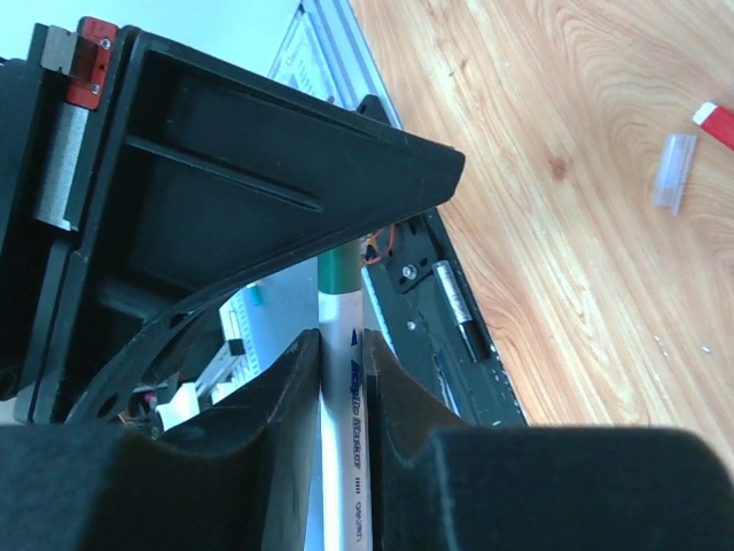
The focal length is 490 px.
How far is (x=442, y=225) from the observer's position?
0.435 m

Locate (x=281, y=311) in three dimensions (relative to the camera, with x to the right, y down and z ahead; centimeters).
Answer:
(-12.3, 5.2, 71.0)

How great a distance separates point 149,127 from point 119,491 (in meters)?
0.103

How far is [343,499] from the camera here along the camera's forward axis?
129mm

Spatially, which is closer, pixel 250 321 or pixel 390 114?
pixel 390 114

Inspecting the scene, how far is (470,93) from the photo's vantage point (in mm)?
401

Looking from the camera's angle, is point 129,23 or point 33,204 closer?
point 33,204

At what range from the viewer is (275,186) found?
0.121 meters

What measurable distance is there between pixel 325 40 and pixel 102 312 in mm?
540

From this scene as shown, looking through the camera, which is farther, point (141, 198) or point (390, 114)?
point (390, 114)

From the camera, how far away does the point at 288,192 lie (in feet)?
0.401

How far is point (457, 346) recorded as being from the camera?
421 millimetres

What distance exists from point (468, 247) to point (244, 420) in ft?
1.155

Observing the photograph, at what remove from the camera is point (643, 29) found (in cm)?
28.8

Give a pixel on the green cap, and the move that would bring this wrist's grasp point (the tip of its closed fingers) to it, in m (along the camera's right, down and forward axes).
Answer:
(337, 270), offset (0.000, -0.020, -0.020)

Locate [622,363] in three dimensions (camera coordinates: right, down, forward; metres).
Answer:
(0.160, 0.055, 0.309)

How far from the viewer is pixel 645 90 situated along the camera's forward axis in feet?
0.950
